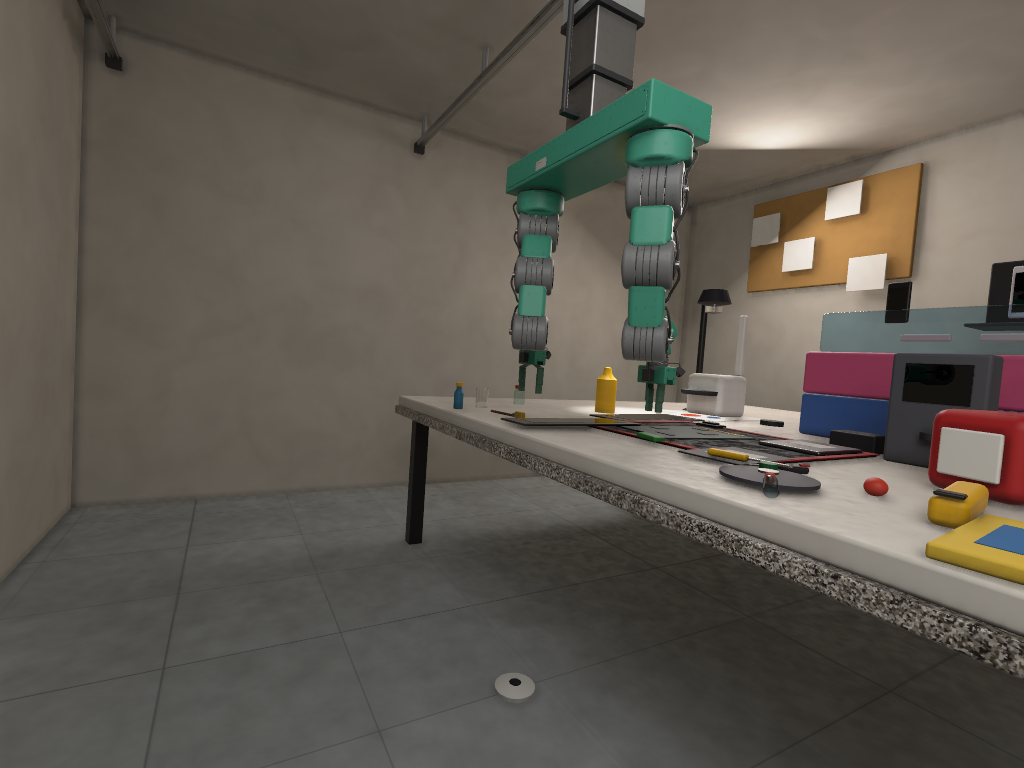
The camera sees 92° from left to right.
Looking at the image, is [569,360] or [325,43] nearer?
[325,43]

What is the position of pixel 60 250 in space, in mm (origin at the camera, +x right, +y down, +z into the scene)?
(-2162, -639, 2391)

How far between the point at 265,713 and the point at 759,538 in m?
1.313

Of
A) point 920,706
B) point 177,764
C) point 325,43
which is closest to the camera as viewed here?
point 177,764

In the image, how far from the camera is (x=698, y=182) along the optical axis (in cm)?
427.8

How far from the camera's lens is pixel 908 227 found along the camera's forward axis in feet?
10.879

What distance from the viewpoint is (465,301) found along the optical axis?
12.453ft

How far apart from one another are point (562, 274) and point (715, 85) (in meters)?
1.745

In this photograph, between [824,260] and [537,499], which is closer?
[537,499]

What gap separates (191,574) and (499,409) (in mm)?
1439

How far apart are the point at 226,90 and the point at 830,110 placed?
3599 millimetres

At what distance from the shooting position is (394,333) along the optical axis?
139.52 inches

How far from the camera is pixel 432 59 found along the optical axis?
2.765m

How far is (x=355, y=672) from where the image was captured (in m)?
1.504

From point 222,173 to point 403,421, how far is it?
6.240 ft

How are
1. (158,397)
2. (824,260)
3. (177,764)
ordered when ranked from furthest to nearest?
(824,260) → (158,397) → (177,764)

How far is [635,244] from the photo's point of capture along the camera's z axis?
1060 millimetres

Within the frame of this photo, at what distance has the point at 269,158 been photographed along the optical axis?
3077mm

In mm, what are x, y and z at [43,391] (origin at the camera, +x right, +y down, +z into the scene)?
(-2106, 34, 2244)

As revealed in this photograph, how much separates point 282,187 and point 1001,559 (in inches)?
139.44

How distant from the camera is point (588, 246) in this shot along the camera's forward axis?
432.9 centimetres

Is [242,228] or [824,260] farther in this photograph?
[824,260]

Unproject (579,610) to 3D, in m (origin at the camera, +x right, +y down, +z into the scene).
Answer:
(0.268, 0.898, 1.979)
